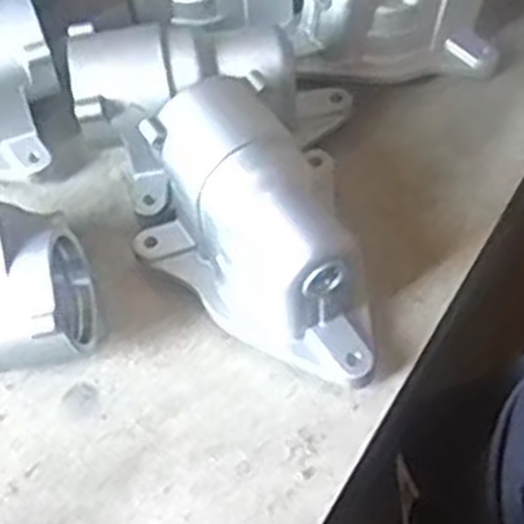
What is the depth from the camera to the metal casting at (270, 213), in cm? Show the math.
Edges: (142, 123), (370, 377)
Physical size across the view ≈ 19.6 cm
Size in pixels = sqrt((370 - 142)^2 + (377 - 123)^2) = 341 px
Focal length ≈ 980 px
Distance = focal length * physical size / size in pixels = 980 * 19.6 / 341 = 56.3 cm
